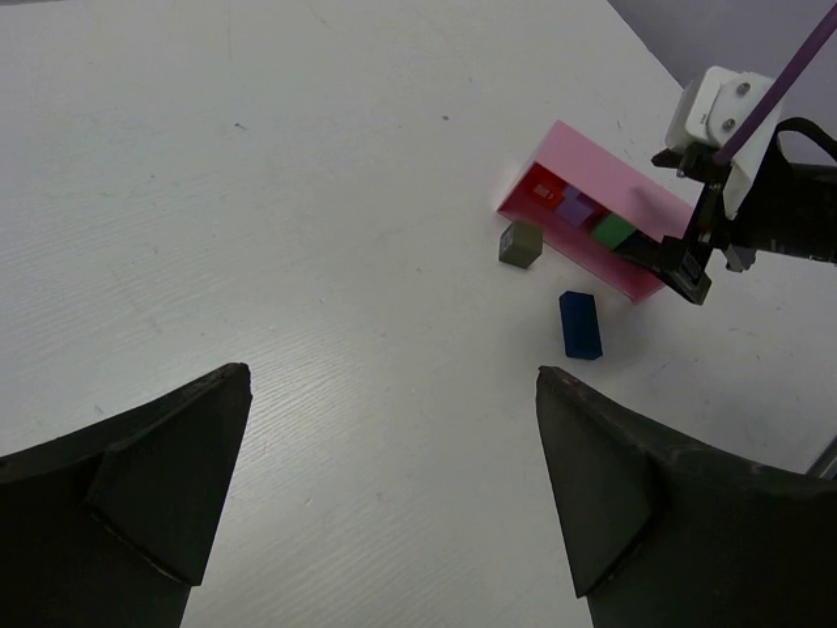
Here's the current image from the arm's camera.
For someone behind the camera facing the same way, is the purple block at 573,207 on their right-hand side?
[1] no
[2] yes
[2]
Suppose the picture were reflected as in a mirror. Where would the gripper sit relative to the dark block at 581,326, left or right?
[1] right
[2] left
[1]
